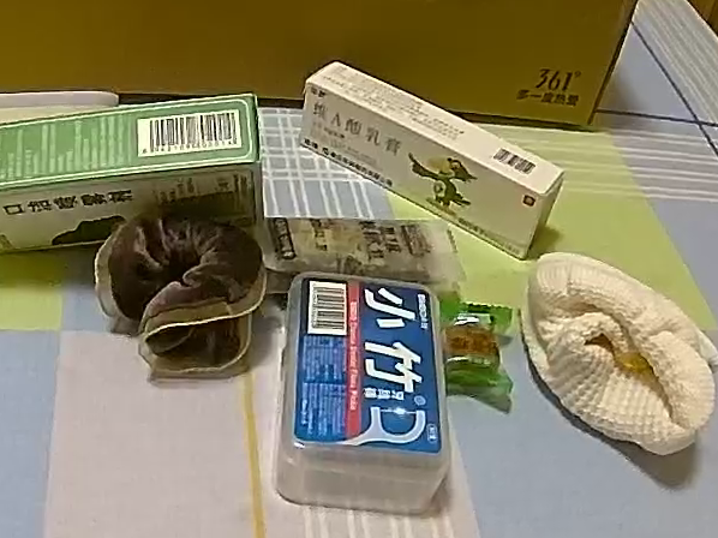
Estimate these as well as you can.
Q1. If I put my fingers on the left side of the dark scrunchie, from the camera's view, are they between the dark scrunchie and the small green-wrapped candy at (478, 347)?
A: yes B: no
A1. B

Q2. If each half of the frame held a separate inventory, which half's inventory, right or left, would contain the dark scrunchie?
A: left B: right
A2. A

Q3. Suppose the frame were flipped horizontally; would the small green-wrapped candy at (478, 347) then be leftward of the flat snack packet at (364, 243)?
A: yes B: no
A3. A

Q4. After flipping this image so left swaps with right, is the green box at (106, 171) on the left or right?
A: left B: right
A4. B

